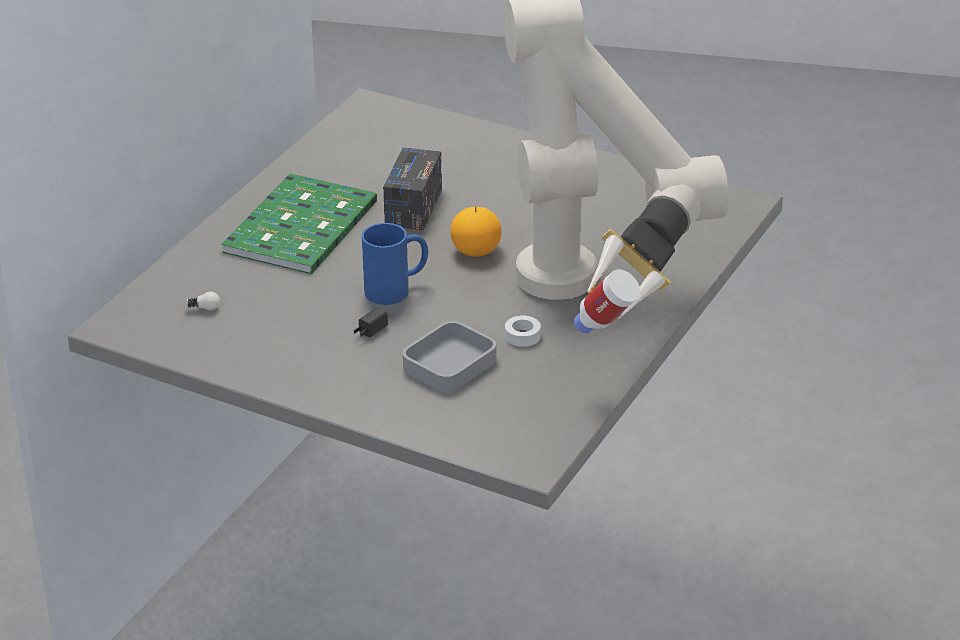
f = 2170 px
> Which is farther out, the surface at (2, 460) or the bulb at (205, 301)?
The surface at (2, 460)
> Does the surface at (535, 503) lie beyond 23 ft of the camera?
No
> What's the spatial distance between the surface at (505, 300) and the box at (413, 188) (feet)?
Around 0.9 ft
